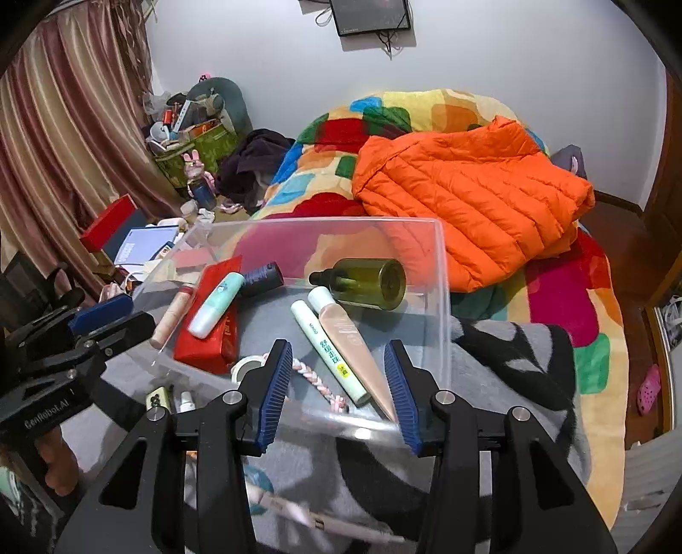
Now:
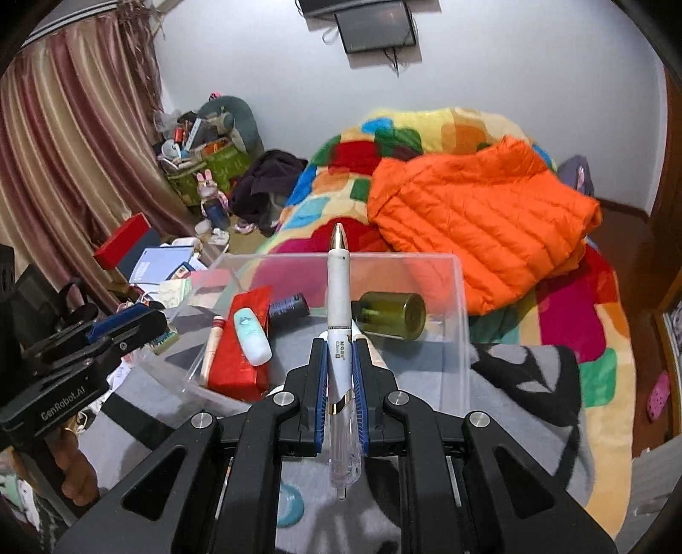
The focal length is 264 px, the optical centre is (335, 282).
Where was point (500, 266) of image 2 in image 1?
[488, 243]
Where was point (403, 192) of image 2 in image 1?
[389, 167]
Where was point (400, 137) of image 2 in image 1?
[389, 116]
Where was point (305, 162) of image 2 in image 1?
[292, 141]
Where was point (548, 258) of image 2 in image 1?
[539, 237]
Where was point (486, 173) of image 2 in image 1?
[475, 151]
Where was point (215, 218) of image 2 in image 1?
[201, 199]
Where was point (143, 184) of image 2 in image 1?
[131, 166]
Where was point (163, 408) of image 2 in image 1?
[137, 385]
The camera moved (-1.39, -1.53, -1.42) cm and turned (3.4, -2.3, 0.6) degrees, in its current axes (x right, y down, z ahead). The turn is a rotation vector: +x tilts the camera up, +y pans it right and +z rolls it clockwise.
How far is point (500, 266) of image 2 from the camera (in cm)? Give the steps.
Match in image 1: (488, 243)
Lens distortion: too large to triangulate
Depth ≈ 33.2 cm
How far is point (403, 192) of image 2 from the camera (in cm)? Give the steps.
Match in image 1: (389, 167)
Lens distortion: too large to triangulate
Depth ≈ 46.8 cm
